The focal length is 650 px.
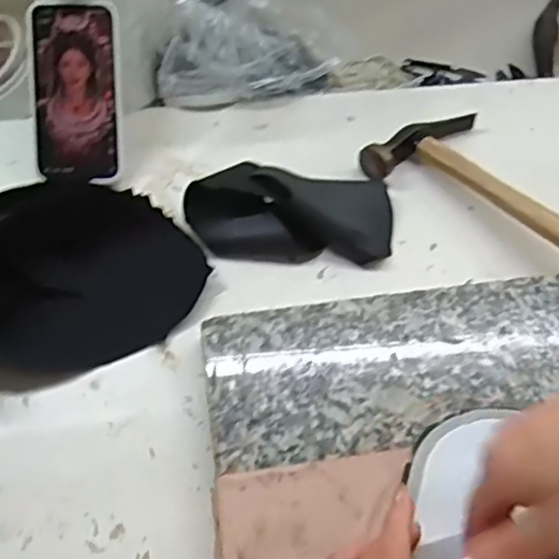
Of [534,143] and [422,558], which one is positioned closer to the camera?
[422,558]

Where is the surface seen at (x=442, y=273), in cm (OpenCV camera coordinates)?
(14.1, -0.6, 56.1)

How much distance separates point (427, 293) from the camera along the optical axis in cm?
52.0

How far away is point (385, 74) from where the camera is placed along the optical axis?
30.59 inches

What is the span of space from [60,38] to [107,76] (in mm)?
55

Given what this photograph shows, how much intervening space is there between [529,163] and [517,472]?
43.5cm

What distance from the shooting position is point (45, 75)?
1.980ft

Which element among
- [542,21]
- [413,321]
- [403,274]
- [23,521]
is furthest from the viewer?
[542,21]

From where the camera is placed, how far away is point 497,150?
666 millimetres

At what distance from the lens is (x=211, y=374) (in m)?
0.473

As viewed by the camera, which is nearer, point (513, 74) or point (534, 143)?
point (534, 143)

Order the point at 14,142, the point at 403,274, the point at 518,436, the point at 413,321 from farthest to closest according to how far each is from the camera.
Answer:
the point at 14,142
the point at 403,274
the point at 413,321
the point at 518,436

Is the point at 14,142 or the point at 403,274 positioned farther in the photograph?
the point at 14,142

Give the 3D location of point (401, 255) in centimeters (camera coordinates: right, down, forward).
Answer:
(10.8, -2.1, 57.6)

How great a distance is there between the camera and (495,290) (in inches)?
20.58

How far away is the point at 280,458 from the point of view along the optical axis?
436 millimetres

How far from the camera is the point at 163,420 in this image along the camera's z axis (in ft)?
1.571

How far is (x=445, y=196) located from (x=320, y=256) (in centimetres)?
14.5

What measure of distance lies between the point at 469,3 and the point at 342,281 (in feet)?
1.358

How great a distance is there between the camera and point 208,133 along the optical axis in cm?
66.1

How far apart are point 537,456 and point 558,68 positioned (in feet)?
2.115

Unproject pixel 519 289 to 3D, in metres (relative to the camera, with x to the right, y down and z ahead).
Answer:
(0.194, 0.008, 0.523)

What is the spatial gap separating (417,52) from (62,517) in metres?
0.633
